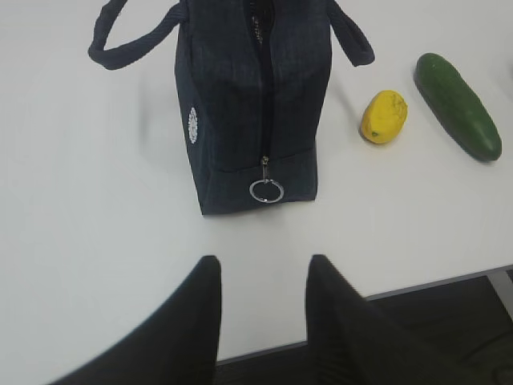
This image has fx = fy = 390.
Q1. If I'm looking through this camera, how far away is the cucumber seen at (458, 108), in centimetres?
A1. Looks like 50.2 centimetres.

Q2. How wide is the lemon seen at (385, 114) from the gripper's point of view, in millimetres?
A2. I'd say 49 millimetres.

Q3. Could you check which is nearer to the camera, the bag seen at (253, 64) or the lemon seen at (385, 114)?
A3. That's the bag.

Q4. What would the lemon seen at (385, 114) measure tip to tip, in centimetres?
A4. About 7.1 centimetres.

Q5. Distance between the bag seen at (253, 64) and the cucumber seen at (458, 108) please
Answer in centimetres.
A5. It comes to 32.3 centimetres.

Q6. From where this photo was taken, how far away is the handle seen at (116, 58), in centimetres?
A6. Approximately 34.5 centimetres.

